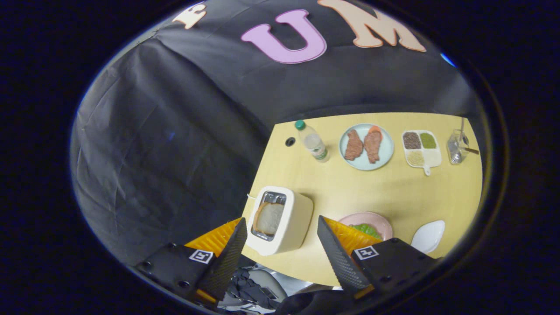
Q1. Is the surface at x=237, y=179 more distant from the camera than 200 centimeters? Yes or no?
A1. No

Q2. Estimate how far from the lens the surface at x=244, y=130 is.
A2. 79.0 centimeters

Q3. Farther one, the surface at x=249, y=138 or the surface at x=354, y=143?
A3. The surface at x=249, y=138

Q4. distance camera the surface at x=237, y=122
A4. 74.8 centimeters

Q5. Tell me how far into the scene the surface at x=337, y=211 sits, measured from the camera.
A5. 42.0 centimeters

